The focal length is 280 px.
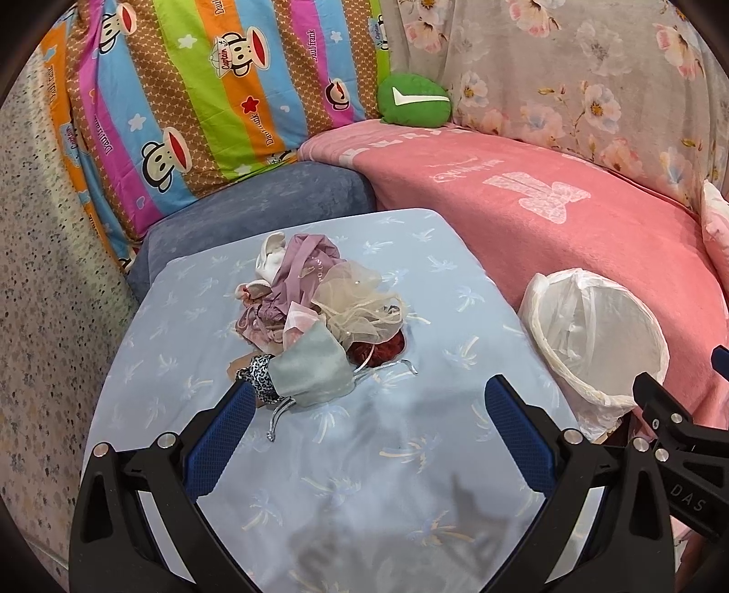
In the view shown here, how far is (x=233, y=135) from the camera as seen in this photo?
0.79 metres

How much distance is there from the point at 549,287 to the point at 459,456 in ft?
0.94

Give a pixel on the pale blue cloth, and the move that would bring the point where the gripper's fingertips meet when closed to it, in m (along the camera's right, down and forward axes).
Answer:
(365, 479), offset (-0.005, 0.131, 0.088)

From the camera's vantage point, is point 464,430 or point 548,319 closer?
point 464,430

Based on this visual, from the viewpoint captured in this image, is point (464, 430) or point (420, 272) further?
point (420, 272)

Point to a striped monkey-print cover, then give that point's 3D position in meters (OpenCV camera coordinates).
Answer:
(196, 91), at (-0.572, -0.677, 0.595)

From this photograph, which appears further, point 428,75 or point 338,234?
point 428,75

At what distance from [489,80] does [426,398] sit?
4.007ft

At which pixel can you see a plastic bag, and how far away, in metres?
(597, 338), 0.391 metres

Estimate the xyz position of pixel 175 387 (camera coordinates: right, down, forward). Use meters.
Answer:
(-0.269, 0.123, 0.303)

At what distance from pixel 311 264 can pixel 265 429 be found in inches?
7.54

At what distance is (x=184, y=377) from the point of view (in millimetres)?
315

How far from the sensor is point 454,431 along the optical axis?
24.4 cm

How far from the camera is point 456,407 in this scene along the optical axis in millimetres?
262

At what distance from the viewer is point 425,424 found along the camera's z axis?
0.25 metres

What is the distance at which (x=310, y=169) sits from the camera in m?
0.92

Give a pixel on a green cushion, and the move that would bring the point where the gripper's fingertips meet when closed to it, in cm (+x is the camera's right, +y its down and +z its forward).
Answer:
[415,101], offset (20.5, -94.4, 92.0)

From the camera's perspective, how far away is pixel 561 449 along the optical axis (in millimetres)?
60

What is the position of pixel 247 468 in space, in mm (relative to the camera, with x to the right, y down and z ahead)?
(-126, 174, 229)

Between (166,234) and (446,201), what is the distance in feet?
2.60

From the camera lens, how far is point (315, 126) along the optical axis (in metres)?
1.00
